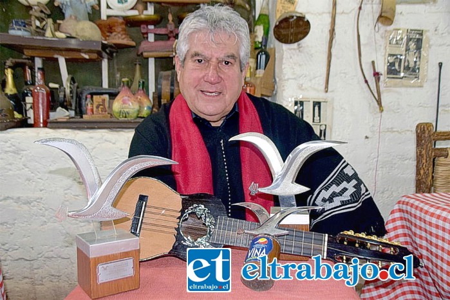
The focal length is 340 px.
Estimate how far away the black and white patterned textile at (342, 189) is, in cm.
111.5
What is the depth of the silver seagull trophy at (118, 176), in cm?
82.4
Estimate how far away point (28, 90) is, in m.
1.987
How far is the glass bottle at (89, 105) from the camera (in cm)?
198.0
